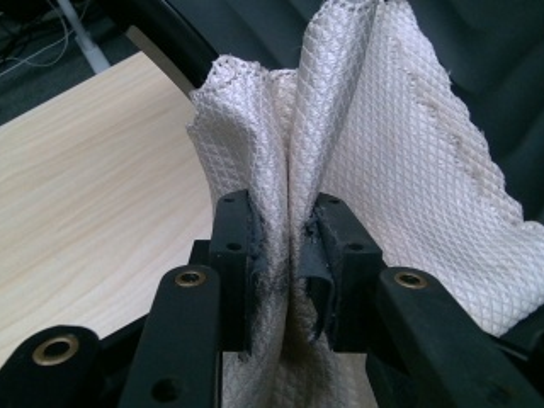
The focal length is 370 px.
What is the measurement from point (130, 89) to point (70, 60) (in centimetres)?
141.3

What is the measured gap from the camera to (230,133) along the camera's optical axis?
109mm

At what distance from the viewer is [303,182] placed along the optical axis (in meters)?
0.100

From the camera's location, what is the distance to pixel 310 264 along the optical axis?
88 millimetres

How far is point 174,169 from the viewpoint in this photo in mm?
322

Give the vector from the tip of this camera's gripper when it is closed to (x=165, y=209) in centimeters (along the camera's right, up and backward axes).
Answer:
(-8.9, 0.3, -18.5)

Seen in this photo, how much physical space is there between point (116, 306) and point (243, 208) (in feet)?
0.683

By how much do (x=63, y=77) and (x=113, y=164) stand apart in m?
1.408

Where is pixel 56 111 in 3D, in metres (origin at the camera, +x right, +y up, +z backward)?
(-0.234, 0.101, -0.384)

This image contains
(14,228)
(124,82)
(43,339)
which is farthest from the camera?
(124,82)

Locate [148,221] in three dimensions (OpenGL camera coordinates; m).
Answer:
(-0.101, -0.015, -0.295)

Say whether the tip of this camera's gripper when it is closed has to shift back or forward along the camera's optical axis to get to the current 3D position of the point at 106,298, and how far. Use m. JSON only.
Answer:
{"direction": "forward", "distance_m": 0.149}

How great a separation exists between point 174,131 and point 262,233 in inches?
10.94

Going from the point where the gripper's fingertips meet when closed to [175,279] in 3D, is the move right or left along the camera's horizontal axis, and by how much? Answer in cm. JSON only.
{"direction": "left", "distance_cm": 2.0}

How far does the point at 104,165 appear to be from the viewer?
332 mm

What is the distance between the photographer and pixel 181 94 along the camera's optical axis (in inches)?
14.79

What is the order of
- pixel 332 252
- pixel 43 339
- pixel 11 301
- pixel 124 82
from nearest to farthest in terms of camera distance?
pixel 43 339 → pixel 332 252 → pixel 11 301 → pixel 124 82

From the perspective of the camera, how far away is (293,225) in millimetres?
98

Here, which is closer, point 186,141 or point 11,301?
point 11,301

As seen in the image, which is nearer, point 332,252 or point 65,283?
point 332,252

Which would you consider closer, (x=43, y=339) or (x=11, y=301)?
(x=43, y=339)

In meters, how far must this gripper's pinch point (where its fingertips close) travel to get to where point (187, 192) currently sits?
0.206

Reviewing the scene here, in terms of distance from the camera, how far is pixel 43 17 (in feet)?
5.486

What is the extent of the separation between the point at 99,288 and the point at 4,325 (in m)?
0.075

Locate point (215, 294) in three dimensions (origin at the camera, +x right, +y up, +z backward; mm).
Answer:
(-10, -16, -65)

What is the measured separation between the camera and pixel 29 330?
0.255m
